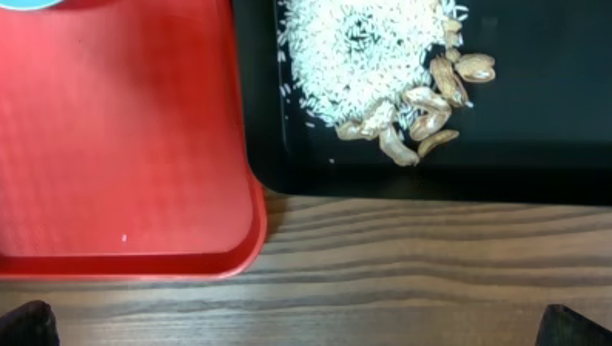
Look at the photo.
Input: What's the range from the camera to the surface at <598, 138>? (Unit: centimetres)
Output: About 27.0 cm.
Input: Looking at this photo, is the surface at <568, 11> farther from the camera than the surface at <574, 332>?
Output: yes
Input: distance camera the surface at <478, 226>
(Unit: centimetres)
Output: About 30.5 cm from the camera.
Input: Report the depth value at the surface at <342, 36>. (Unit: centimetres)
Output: I'd say 29.2 cm.
